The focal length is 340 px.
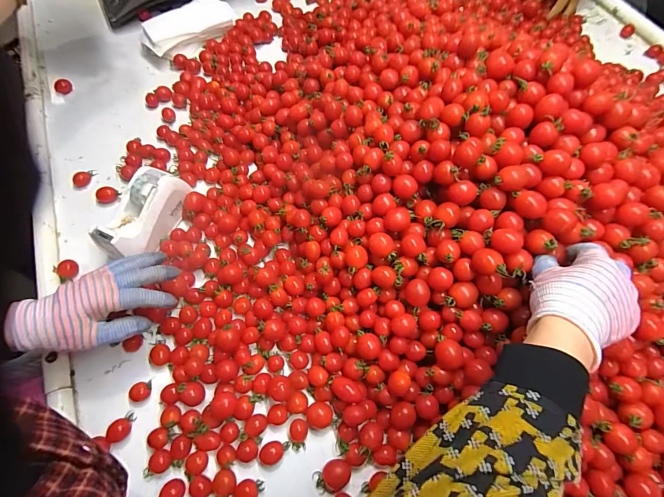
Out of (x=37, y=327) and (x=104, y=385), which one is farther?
(x=104, y=385)

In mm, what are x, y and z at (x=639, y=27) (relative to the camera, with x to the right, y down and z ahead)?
(640, -462, 710)

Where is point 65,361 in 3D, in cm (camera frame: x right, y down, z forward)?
(-33.0, 14.1, 42.3)

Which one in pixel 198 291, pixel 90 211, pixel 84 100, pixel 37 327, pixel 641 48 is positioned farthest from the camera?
pixel 641 48

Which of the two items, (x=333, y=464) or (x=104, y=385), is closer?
(x=333, y=464)

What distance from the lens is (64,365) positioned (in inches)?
16.48

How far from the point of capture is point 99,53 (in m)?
0.691

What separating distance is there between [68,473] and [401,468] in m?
0.228

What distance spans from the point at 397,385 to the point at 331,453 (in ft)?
0.367

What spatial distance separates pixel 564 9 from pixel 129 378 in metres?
1.045

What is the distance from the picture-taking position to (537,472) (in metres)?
0.184

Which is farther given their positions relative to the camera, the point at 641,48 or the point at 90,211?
the point at 641,48

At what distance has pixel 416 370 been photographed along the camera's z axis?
394mm

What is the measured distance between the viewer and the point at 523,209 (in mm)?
365

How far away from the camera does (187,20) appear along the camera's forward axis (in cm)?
71.0

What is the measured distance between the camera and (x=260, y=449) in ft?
1.264

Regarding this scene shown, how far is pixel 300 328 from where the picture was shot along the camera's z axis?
17.09 inches

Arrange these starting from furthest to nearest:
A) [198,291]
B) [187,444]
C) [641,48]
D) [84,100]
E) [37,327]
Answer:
[641,48] > [84,100] > [198,291] > [187,444] > [37,327]

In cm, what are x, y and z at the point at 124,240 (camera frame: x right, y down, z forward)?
(-26.8, -1.1, 43.9)

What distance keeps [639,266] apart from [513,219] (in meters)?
0.156

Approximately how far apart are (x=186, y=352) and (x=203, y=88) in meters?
0.470

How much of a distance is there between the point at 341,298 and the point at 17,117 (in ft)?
2.064

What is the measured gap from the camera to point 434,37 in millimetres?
509
